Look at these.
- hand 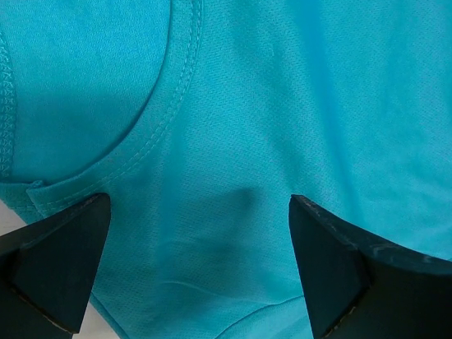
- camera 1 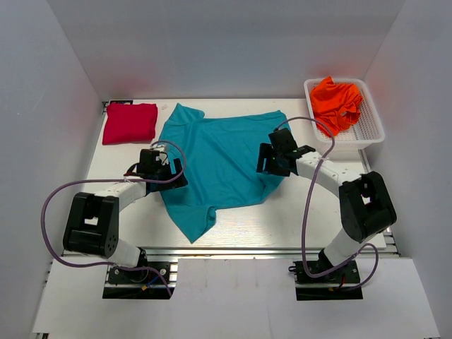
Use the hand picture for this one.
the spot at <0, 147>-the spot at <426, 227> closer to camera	The spot at <0, 147>
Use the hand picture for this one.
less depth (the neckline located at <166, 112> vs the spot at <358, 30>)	The neckline located at <166, 112>
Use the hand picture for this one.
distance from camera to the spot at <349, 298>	86 mm
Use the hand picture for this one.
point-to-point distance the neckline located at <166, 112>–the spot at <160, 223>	55 mm
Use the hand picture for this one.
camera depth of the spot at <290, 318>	213 mm
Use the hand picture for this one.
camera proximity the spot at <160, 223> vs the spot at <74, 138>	The spot at <74, 138>
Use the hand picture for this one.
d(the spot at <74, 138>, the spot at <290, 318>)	174 mm
